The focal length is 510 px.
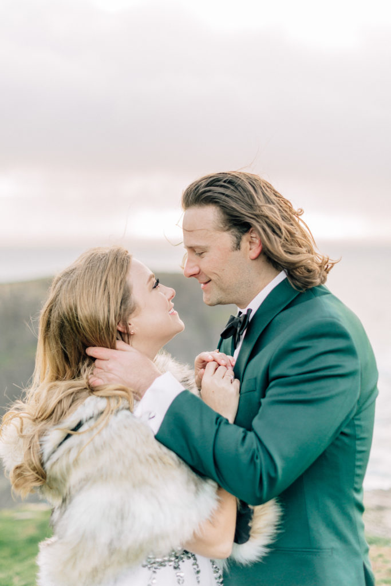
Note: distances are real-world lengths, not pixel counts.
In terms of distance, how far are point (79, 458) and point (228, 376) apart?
0.86m

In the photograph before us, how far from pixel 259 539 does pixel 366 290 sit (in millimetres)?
39355

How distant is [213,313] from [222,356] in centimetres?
2208

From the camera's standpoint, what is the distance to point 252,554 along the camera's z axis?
8.19ft

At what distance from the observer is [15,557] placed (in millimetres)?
6418

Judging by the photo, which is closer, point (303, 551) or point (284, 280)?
point (303, 551)

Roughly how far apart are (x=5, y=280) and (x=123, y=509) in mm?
23923

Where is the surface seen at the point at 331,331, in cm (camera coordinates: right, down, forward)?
(62, 18, 234)

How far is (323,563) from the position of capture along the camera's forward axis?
7.83ft

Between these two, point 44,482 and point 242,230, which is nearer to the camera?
point 44,482

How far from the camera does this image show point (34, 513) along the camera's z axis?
802 centimetres

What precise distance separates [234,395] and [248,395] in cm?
7

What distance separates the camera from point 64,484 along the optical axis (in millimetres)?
2336

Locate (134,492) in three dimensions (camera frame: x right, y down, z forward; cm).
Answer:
(-26, 87, 222)

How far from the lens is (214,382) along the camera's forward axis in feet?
8.68

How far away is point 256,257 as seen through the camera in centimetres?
304

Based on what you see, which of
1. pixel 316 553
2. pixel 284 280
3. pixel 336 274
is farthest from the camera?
pixel 336 274

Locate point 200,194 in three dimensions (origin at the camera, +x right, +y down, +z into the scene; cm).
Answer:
(3, -61, 317)

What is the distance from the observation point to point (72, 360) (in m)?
2.77

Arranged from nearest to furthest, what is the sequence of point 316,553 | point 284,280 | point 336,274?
point 316,553
point 284,280
point 336,274

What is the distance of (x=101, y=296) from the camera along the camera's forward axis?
108 inches

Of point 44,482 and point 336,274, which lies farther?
point 336,274

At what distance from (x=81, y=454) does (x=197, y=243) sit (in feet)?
4.73
